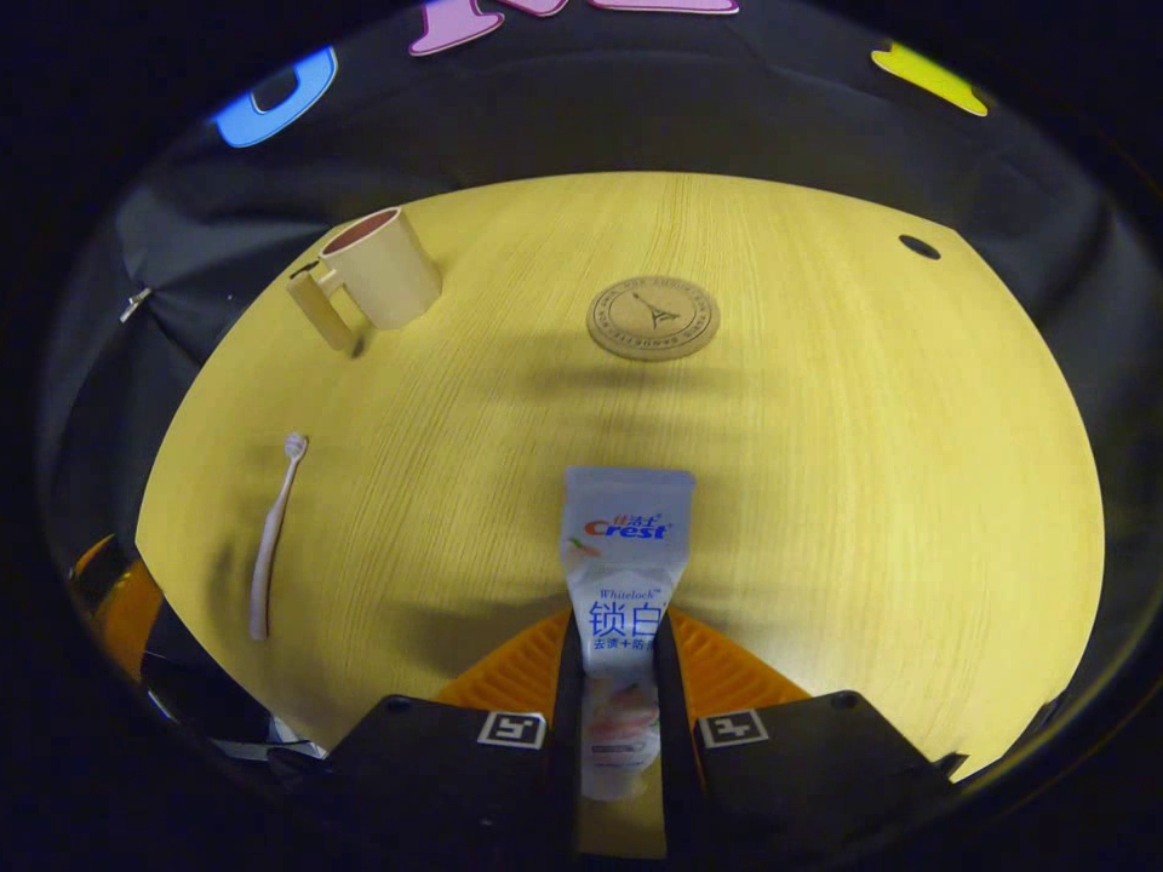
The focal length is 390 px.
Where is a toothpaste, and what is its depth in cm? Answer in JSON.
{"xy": [625, 571], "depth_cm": 12.0}
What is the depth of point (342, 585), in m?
0.182
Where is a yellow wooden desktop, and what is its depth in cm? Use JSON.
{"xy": [868, 485], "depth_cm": 18.4}
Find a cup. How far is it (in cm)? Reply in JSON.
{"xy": [377, 288], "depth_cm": 24.1}
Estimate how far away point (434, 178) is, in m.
0.417
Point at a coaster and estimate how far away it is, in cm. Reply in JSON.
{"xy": [652, 317], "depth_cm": 25.6}
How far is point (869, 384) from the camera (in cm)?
21.5
